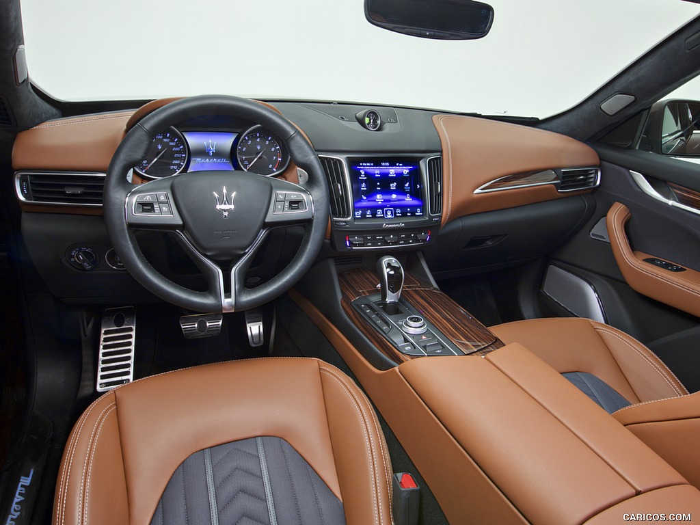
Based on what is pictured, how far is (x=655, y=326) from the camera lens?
1.85 m

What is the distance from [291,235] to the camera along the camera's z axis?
1.56 m

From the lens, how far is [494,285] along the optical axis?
2537 millimetres

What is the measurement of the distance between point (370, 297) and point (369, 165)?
0.47 m

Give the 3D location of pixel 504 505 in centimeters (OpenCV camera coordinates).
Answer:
(26, 41, 77)

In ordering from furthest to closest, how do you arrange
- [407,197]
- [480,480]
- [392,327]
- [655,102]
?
[655,102]
[407,197]
[392,327]
[480,480]

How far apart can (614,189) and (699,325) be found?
746 millimetres

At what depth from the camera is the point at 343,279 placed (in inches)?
69.4

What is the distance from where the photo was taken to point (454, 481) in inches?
36.2

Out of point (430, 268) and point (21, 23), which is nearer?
point (21, 23)

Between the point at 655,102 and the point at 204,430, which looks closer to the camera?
the point at 204,430

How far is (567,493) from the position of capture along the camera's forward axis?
729mm

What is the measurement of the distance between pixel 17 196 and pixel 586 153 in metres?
2.26

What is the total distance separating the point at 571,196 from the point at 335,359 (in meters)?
1.37

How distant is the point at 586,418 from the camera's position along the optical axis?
92 cm

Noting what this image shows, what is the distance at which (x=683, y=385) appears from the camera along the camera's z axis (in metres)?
1.64

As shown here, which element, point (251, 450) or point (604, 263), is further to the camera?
point (604, 263)

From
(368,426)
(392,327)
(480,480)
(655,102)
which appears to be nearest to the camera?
(480,480)

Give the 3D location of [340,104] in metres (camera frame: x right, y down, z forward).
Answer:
(-0.04, -0.64, 1.86)

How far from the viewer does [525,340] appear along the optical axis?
158 cm

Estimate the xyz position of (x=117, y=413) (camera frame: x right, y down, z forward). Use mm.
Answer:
(-557, 362, 1103)

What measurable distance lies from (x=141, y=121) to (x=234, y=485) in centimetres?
88

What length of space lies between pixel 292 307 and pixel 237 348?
0.29 metres
